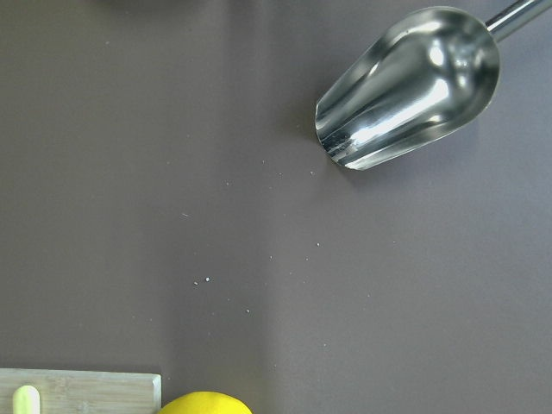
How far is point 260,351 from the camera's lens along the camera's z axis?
0.350m

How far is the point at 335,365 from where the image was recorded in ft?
1.131

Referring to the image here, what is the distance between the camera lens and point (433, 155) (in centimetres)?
34.4

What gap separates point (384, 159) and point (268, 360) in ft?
0.655

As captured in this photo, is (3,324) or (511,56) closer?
(511,56)

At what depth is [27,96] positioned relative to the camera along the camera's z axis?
14.56 inches

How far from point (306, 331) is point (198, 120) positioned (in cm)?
21.0

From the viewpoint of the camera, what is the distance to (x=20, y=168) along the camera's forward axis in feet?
1.209

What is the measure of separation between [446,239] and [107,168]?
12.07 inches

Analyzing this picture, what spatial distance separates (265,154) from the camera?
35.4 cm

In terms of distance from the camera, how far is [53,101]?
1.208 feet

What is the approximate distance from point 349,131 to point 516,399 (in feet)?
0.872

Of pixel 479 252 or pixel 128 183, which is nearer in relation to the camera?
pixel 479 252

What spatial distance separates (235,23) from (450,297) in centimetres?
30.6

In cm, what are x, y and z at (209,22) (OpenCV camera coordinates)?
(-6.1, -16.6, 36.1)

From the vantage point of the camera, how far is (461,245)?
341 millimetres

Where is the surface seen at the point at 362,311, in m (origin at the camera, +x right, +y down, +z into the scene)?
(0.074, 0.092, 0.344)

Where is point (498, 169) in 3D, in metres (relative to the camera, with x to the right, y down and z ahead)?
(0.189, -0.031, 0.340)

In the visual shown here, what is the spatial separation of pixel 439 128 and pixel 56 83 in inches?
13.46

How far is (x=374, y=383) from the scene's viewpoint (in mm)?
342
